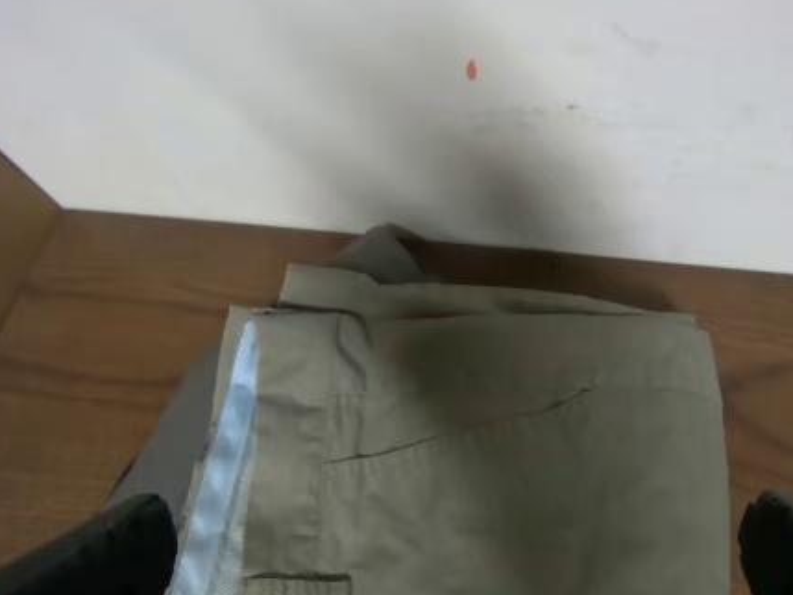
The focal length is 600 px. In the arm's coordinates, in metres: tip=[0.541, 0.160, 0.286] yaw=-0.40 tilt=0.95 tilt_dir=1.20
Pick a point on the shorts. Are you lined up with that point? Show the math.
Shorts: at (492, 477)
Spot straight below the gripper: (476, 592)
Gap right in the image ≈ 0.008 m
Gap up in the image ≈ 0.055 m
Image right, in the arm's axes = (cos(yaw), sin(yaw)) = (cos(-0.40), sin(-0.40)) = (0.921, -0.389)
Image up, in the arm's axes = (-sin(yaw), cos(yaw)) = (0.389, 0.921)
Move = gap right · image right + gap up · image up = 0.008 · (0.921, -0.389) + 0.055 · (0.389, 0.921) = (0.029, 0.048) m
New position = tip + move = (0.541, 0.160) + (0.029, 0.048) = (0.570, 0.208) m
Distance to move = √(0.029² + 0.048²) = 0.056 m
Lined up (within 0.02 m)? 0.056 ≥ 0.02, so no
